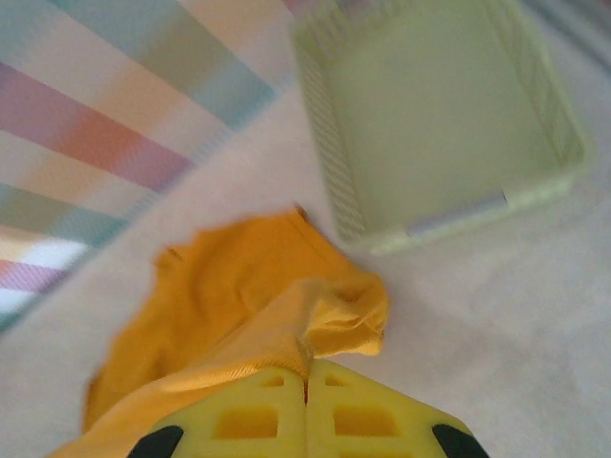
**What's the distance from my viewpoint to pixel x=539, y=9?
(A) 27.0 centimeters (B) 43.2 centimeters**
B

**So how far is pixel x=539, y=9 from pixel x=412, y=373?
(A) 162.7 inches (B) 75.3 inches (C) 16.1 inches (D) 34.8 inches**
C

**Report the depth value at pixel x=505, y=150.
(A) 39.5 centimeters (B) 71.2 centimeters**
A

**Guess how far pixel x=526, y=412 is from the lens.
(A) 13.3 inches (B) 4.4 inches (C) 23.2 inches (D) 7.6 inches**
A

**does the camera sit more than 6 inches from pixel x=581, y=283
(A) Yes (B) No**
A

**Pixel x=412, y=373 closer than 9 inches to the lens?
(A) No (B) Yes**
A

